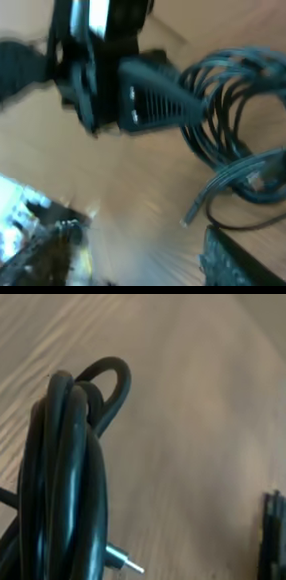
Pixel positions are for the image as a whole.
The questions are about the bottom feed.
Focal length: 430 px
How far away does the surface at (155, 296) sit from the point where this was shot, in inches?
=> 24.7 inches
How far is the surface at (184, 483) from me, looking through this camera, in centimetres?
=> 48.9 centimetres
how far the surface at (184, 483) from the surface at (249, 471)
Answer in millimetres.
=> 163 millimetres
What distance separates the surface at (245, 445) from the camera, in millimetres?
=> 642 millimetres
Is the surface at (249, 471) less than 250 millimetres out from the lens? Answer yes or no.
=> No
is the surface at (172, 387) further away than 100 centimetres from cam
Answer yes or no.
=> No
